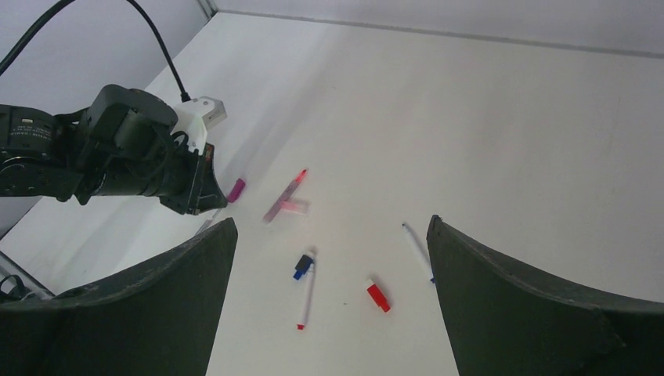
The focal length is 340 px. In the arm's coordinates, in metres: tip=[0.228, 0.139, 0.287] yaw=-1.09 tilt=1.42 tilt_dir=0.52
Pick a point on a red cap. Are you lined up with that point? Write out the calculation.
Red cap: at (377, 294)
Where the gripper would land, going straight down: (392, 323)
Offset right in the picture ≈ -0.014 m
Offset up in the picture ≈ 0.031 m
Picture right, in the arm's axes = (cos(yaw), sin(yaw)) = (cos(-1.09), sin(-1.09)) = (0.462, -0.887)
Picture up, in the arm's axes = (-sin(yaw), cos(yaw)) = (0.887, 0.462)
Move = offset right * picture right + offset up * picture up = -0.014 * (0.462, -0.887) + 0.031 * (0.887, 0.462) = (0.021, 0.027) m
Goal = tip + move = (0.228, 0.139) + (0.021, 0.027) = (0.249, 0.166) m
Length of the move = sqrt(0.021^2 + 0.027^2) = 0.034 m
Lined up (within 0.02 m)? 0.034 >= 0.02, so no
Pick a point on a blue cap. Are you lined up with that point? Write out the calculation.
Blue cap: at (302, 265)
Where the gripper would land, going straight down: (392, 323)
Offset right in the picture ≈ -0.110 m
Offset up in the picture ≈ 0.074 m
Picture right, in the arm's axes = (cos(yaw), sin(yaw)) = (cos(-1.09), sin(-1.09)) = (0.462, -0.887)
Picture up, in the arm's axes = (-sin(yaw), cos(yaw)) = (0.887, 0.462)
Move = offset right * picture right + offset up * picture up = -0.110 * (0.462, -0.887) + 0.074 * (0.887, 0.462) = (0.015, 0.132) m
Goal = tip + move = (0.228, 0.139) + (0.015, 0.132) = (0.243, 0.271) m
Length of the move = sqrt(0.015^2 + 0.132^2) = 0.133 m
Lined up (within 0.02 m)? 0.133 >= 0.02, so no
